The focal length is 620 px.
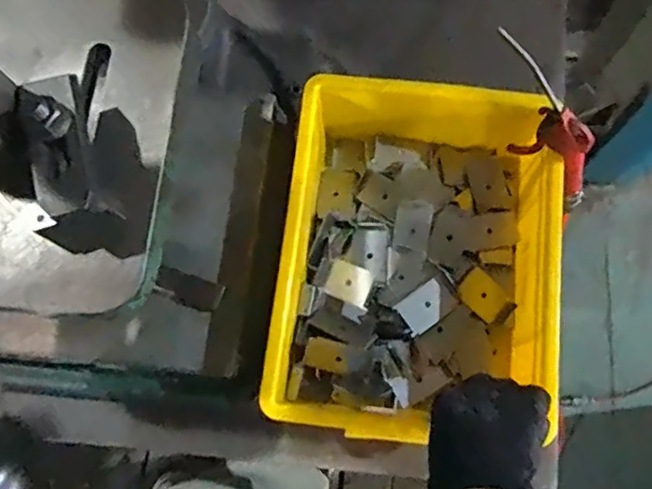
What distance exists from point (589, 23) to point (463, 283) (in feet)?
3.465

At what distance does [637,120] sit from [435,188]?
66.3 cm

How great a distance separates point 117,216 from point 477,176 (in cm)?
40.0

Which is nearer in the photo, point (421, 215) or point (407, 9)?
point (421, 215)

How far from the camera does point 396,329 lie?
63.4 centimetres

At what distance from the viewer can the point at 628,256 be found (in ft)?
4.787

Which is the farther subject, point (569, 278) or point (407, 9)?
point (569, 278)

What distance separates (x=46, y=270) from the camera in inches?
16.81

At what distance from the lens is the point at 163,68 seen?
459mm

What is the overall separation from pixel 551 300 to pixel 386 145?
24.7 centimetres

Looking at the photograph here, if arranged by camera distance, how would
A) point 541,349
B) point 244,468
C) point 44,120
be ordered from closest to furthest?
point 44,120 < point 541,349 < point 244,468

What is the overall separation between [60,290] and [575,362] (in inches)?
44.68

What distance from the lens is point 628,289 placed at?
141.8cm

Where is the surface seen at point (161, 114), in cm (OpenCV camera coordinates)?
(-11.6, -9.3, 44.9)

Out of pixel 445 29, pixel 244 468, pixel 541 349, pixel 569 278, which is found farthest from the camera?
pixel 569 278

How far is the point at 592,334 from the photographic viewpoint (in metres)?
1.273

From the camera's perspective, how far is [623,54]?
1285 millimetres

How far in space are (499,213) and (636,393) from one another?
0.882 metres

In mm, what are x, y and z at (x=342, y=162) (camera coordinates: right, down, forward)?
(20, -97, 735)

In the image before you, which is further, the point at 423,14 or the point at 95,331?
the point at 423,14

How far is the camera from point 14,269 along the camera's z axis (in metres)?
0.427

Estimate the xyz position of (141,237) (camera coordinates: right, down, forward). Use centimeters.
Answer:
(-12.3, -0.5, 42.7)

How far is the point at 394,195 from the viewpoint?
0.686m
